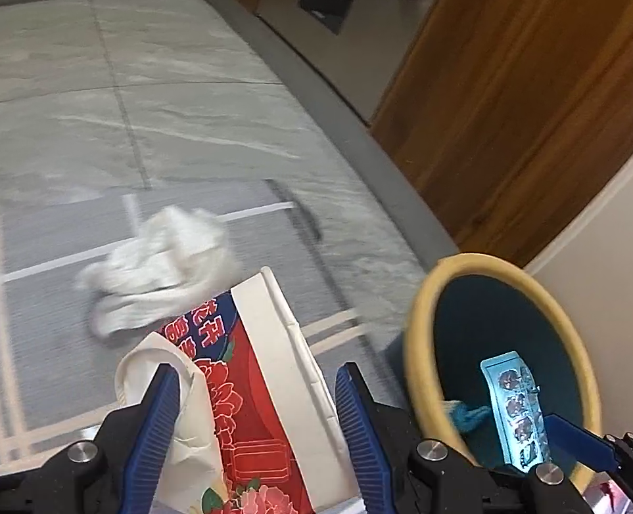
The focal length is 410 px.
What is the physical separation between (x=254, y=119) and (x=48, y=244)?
675 millimetres

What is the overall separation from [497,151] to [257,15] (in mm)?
841

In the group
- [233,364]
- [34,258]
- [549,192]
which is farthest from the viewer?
[549,192]

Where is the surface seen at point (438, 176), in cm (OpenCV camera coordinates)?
(21.4, -13.9, 67.2)

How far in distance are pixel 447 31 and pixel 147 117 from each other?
1.930 feet

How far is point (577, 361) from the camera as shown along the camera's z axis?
366 mm

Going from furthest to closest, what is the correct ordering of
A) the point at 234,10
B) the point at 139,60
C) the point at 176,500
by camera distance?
the point at 234,10 > the point at 139,60 > the point at 176,500

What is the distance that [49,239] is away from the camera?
0.25 meters

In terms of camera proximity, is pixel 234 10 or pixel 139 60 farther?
pixel 234 10

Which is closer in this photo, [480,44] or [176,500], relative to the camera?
[176,500]

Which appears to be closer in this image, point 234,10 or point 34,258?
point 34,258

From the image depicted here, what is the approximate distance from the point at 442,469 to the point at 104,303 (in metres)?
0.23

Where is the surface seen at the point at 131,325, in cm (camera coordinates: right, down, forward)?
(-11.5, 4.3, 23.2)

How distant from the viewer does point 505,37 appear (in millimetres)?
498

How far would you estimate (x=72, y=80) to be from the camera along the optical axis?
0.73 m

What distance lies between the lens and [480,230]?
0.62 meters

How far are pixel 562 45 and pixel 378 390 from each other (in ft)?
1.70

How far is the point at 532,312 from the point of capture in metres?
0.40

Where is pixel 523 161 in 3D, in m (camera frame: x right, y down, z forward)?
(0.310, -0.143, 0.533)

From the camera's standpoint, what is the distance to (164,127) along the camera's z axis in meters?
0.73

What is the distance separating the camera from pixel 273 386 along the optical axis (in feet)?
0.37

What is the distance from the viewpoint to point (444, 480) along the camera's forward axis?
2.63 inches

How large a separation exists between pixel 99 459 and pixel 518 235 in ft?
2.03
